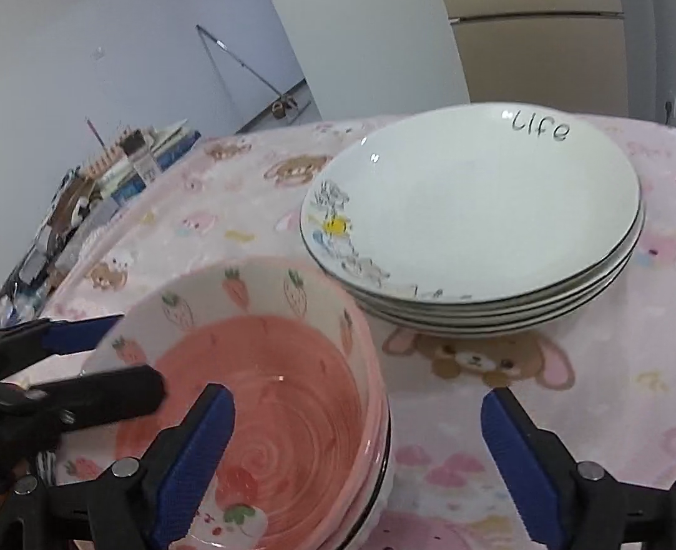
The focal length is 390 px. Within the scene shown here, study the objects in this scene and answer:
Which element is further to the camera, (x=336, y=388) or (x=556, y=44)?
(x=556, y=44)

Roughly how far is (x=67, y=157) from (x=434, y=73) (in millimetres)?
2174

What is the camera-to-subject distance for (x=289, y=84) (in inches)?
133.40

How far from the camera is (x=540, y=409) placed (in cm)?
14.8

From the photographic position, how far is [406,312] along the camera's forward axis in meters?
0.164

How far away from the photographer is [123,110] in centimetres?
216.0

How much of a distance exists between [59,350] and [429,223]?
9.92 inches

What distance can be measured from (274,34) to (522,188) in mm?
3690

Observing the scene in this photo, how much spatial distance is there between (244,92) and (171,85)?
74.3cm

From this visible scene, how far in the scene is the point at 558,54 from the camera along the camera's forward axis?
827mm

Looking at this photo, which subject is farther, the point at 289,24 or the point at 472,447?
the point at 289,24

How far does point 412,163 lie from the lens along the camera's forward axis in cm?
29.7

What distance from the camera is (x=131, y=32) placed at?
203.5 cm

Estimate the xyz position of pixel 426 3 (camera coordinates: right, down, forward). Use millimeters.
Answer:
(362, -1164, 1307)

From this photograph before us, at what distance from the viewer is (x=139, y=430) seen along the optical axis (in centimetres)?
13.7

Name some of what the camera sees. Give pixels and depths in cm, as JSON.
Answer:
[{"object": "white plates", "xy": [481, 208], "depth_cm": 25.1}]

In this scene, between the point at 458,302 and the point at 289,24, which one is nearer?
the point at 458,302

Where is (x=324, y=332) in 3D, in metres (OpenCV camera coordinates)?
(-0.005, 0.020, 0.135)
